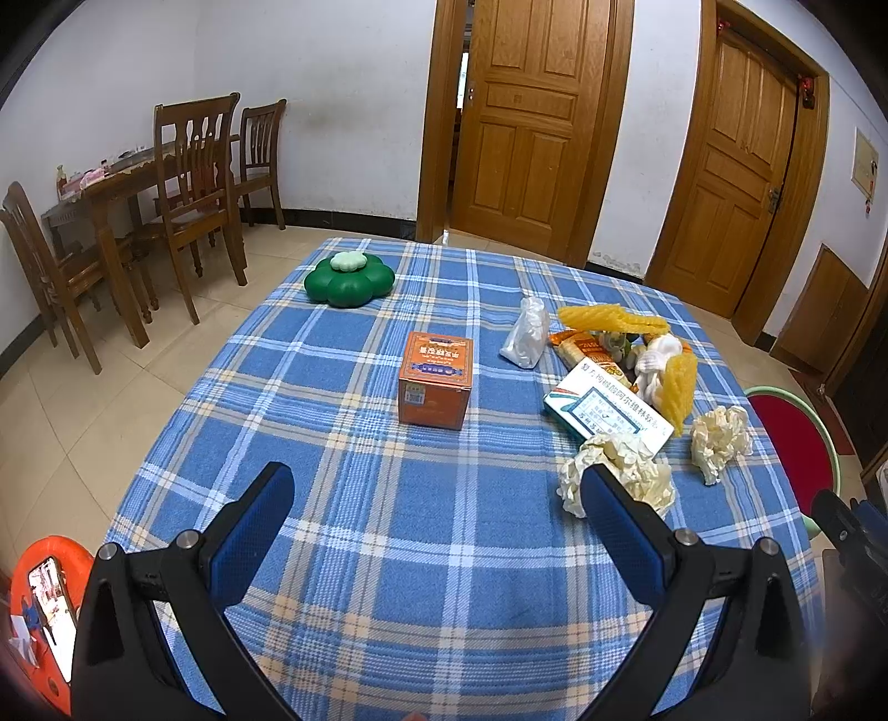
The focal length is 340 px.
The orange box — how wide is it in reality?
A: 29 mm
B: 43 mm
B: 43 mm
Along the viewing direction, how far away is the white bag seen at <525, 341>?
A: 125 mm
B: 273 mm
B: 273 mm
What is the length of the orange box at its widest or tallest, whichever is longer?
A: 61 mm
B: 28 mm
A: 61 mm
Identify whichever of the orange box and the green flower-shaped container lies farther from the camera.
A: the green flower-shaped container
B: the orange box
A: the green flower-shaped container
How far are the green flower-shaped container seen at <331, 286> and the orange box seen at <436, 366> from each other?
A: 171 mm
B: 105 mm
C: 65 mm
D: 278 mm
A: 171 mm
